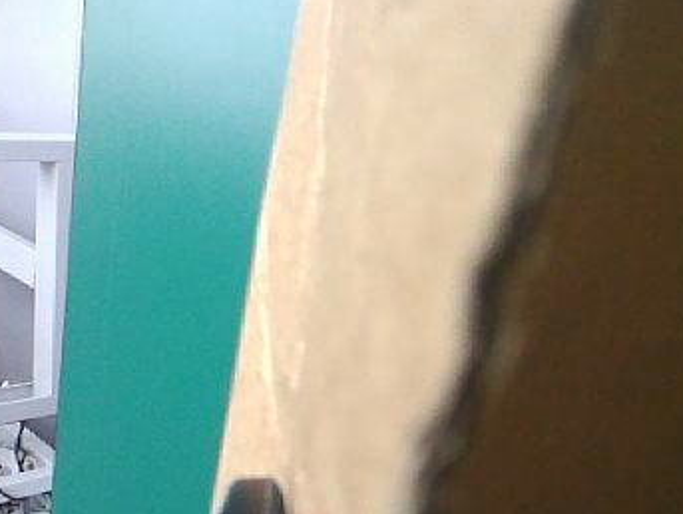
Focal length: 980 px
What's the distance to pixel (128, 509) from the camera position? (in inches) 21 in
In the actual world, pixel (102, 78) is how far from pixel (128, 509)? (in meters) 0.23 m
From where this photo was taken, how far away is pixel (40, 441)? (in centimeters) 309 cm
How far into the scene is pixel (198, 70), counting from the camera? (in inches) 18 in
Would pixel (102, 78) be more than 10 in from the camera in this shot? yes
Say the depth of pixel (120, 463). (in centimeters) 53 cm
